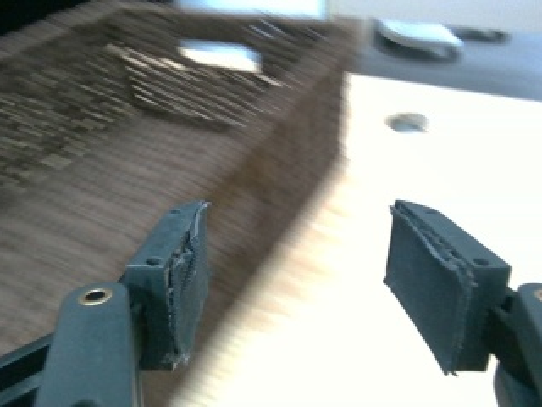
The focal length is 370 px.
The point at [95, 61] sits 34.9 centimeters from the camera.
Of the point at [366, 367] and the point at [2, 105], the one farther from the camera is the point at [2, 105].
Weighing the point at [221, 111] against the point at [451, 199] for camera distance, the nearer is the point at [451, 199].
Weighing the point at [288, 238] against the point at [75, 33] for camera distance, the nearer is the point at [288, 238].
